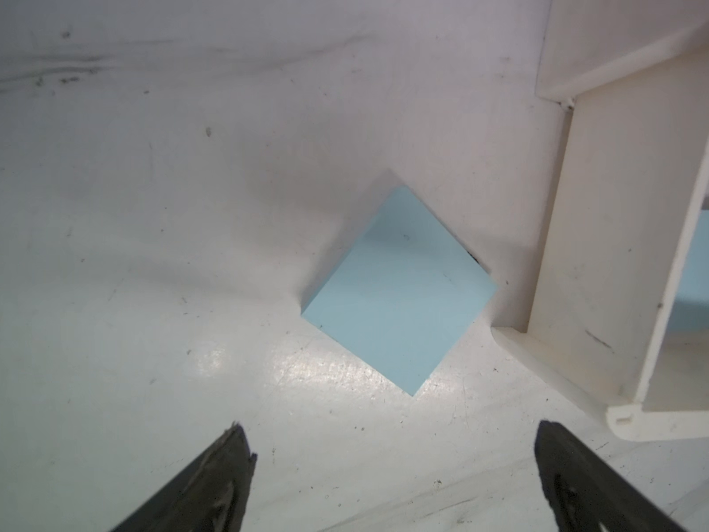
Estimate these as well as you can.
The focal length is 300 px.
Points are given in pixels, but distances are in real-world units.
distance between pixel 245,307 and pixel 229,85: 89 mm.
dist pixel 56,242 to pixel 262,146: 86 mm.
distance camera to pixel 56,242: 130 mm.
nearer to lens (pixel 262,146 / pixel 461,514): Pixel 262,146.
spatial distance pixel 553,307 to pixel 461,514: 151 mm.
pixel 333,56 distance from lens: 131 mm.
